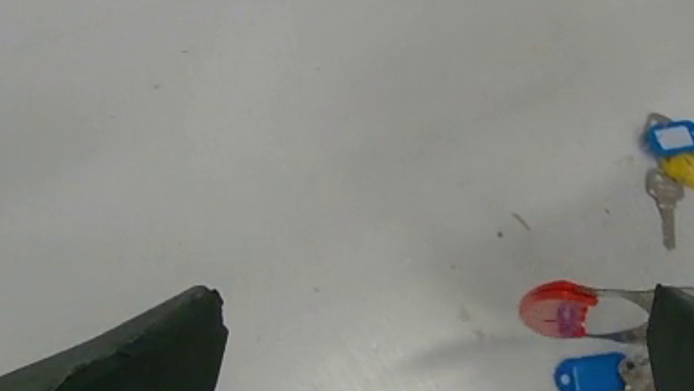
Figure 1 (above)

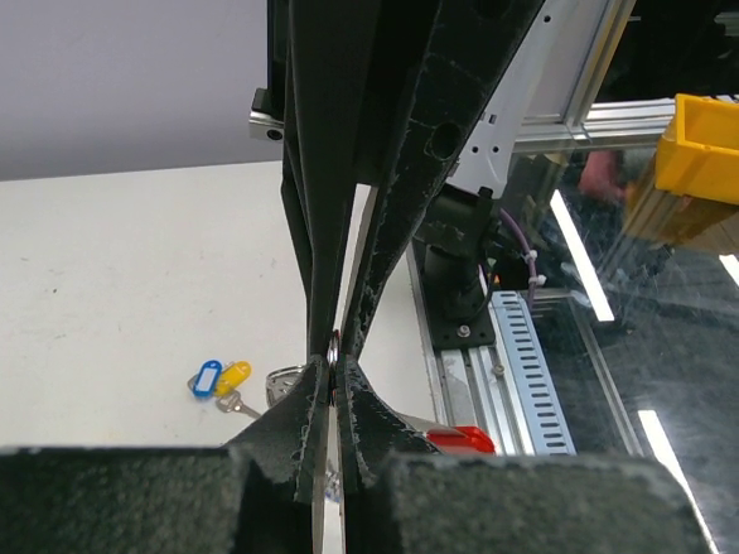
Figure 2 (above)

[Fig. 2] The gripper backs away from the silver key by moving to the right.
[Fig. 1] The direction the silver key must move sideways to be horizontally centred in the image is left.
